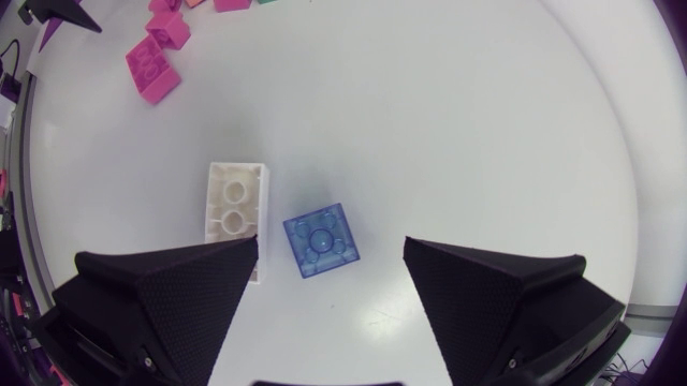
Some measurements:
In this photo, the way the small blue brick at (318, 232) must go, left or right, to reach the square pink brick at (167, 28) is left.
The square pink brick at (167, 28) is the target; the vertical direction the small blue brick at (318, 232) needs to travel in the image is up.
